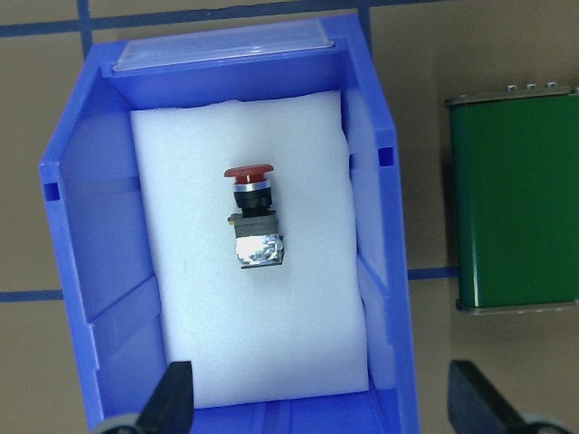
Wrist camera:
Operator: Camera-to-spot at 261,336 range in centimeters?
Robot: 35.4cm
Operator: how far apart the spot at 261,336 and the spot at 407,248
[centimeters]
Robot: 14.9cm
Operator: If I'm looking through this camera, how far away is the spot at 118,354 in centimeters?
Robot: 27.9cm
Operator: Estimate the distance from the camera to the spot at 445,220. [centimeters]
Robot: 37.2cm
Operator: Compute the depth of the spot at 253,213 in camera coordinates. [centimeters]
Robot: 31.7cm
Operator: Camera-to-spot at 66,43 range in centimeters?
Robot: 36.0cm
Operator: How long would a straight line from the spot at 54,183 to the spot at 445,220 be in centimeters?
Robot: 30.3cm
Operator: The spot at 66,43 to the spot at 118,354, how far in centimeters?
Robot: 26.7cm
